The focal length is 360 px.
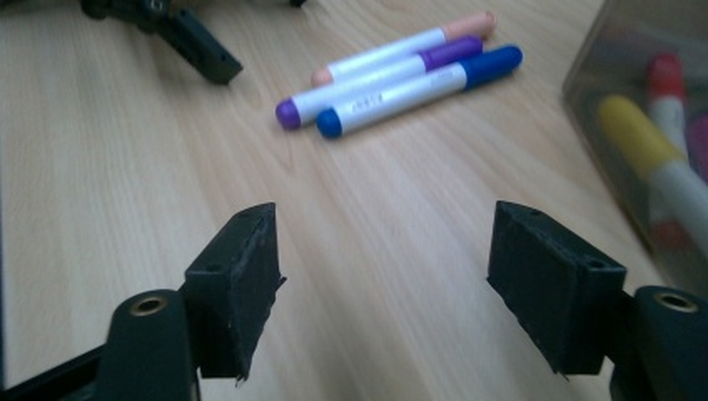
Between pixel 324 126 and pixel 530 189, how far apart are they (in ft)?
0.351

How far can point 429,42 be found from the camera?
219mm

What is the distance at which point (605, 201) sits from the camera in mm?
178

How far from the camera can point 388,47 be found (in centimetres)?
21.5

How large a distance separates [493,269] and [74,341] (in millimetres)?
150

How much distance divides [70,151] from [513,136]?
231 mm

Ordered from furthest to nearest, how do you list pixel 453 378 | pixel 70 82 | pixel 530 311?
pixel 70 82 → pixel 453 378 → pixel 530 311

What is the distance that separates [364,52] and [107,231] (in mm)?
162

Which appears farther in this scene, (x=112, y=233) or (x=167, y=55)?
(x=167, y=55)

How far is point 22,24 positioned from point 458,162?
28.8 cm

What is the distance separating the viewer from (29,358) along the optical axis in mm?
130

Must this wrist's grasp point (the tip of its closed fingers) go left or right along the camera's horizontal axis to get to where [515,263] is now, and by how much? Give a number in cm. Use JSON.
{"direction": "right", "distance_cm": 3.1}

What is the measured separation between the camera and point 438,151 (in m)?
0.191

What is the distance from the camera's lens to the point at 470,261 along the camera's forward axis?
158 millimetres

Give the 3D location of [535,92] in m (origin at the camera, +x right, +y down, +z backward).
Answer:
(0.111, -0.066, -0.220)

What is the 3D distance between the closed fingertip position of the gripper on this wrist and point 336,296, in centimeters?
5.0

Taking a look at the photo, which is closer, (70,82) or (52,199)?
(52,199)

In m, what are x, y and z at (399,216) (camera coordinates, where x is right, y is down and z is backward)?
(0.022, 0.007, -0.168)

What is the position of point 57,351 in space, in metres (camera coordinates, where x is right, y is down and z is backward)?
(-0.108, 0.055, -0.131)

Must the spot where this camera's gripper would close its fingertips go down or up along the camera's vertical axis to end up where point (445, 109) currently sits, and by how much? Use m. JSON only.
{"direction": "up", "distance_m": 0.059}

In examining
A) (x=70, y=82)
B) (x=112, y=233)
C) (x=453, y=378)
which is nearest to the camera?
(x=453, y=378)

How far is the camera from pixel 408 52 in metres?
0.214

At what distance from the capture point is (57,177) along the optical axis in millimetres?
172

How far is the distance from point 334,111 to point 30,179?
148mm

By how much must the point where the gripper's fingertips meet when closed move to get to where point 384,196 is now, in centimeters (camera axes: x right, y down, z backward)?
(0.6, -0.9, -6.2)

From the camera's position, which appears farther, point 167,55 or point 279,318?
point 167,55

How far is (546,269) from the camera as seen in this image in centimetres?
7.7
